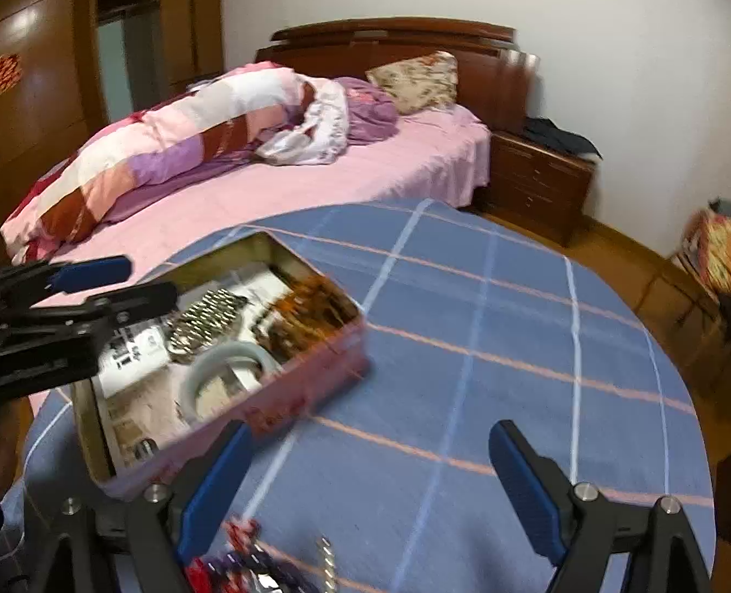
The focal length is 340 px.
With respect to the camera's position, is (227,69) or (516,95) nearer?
(516,95)

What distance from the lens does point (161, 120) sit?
74.6cm

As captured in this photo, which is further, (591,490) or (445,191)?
(445,191)

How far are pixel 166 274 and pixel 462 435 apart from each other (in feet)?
0.82

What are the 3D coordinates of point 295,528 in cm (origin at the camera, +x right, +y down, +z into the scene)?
(-3.9, 12.4, 14.6)

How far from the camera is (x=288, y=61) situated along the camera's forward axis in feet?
6.28

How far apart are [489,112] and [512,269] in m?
1.54

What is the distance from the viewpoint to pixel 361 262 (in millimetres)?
313

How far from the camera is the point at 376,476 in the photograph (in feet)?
0.56

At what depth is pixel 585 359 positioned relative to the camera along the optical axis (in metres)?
0.23

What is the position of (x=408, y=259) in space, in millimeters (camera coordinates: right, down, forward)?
(40, -36, 316)

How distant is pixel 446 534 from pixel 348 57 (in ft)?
7.37

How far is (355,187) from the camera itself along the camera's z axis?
82.0cm

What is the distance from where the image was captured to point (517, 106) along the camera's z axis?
4.422 feet

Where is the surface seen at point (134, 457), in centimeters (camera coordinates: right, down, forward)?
(-15.2, 10.0, 16.1)

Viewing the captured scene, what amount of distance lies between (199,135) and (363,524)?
981 mm

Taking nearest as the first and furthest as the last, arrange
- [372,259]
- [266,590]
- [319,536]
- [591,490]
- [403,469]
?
[591,490] → [266,590] → [319,536] → [403,469] → [372,259]

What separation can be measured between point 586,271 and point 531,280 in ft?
0.28

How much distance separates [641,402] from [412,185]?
0.88m

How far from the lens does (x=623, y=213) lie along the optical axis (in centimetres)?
147.6

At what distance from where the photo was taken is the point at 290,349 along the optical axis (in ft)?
0.69

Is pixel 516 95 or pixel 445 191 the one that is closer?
pixel 445 191

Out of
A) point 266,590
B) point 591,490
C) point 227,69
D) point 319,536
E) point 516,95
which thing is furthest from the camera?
point 227,69
